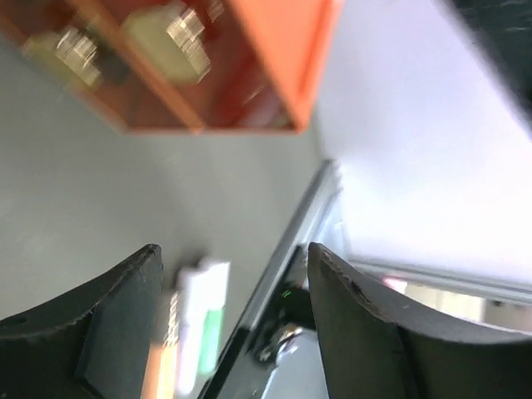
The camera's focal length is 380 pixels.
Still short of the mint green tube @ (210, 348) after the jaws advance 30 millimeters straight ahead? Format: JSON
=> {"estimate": true}
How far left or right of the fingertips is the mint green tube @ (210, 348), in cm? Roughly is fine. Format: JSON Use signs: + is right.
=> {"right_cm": -2}
